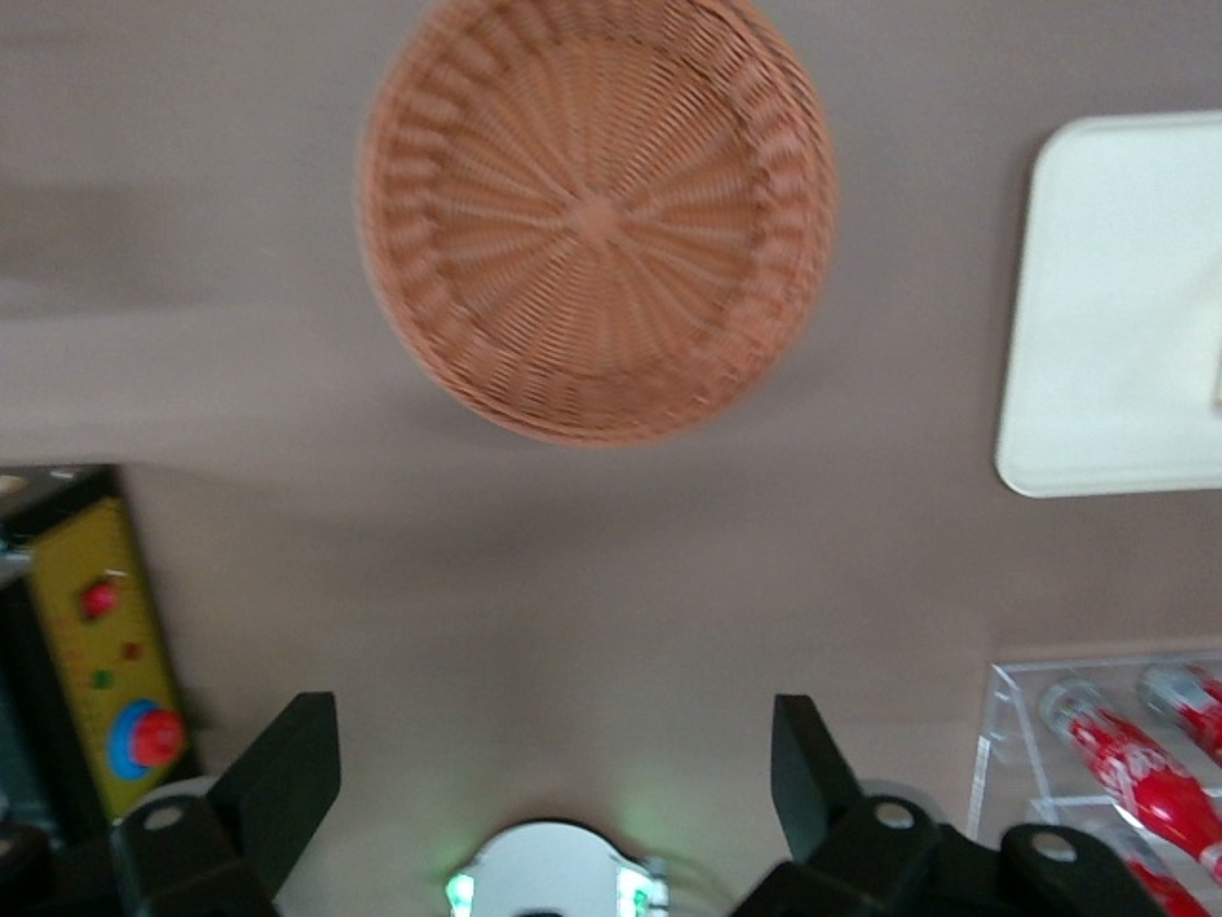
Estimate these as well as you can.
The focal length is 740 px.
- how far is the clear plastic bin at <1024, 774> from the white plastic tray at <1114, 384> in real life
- 35.7cm.
